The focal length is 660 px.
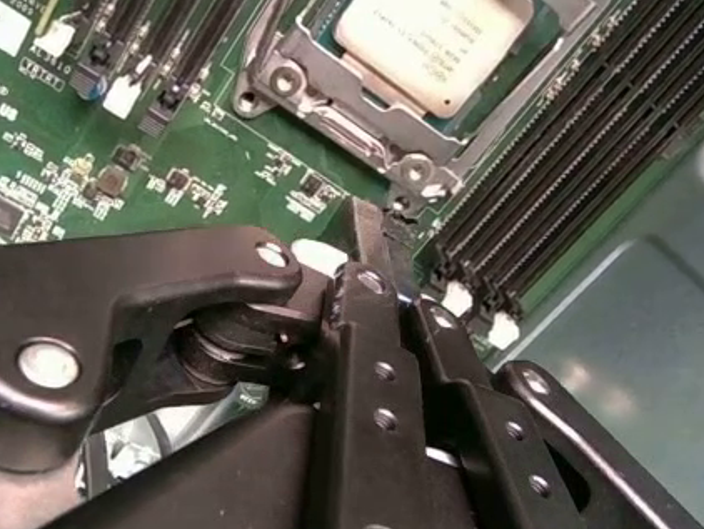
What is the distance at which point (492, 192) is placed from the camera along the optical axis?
0.206m

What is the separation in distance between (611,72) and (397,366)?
0.133 meters

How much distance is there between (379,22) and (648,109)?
0.084 meters

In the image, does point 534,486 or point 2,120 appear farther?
point 2,120

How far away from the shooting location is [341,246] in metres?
0.153

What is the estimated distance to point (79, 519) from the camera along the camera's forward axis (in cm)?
5.9

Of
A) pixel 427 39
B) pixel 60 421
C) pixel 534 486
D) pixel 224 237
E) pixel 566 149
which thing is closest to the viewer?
pixel 60 421

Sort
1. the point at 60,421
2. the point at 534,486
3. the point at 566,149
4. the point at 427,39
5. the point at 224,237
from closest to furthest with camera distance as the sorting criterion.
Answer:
the point at 60,421 < the point at 534,486 < the point at 224,237 < the point at 427,39 < the point at 566,149

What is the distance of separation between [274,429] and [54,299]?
3.1 cm

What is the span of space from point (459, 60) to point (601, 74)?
42mm

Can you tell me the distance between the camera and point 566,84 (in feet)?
0.638

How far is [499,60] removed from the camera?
0.183 metres

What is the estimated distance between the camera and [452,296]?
20.7 centimetres

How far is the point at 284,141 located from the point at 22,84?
2.99 inches

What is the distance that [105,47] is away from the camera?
17.0 cm

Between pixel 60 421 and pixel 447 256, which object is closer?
pixel 60 421

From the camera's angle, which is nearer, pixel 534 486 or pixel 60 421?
pixel 60 421

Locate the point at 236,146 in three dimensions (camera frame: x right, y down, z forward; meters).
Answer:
(-0.035, -0.035, 0.196)

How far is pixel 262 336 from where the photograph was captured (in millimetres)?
113

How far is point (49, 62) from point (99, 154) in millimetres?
29

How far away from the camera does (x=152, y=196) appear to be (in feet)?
0.661

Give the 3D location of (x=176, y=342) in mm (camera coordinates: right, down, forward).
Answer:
(-29, 13, 107)

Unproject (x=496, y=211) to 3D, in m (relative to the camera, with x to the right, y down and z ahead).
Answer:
(0.045, -0.017, 0.210)
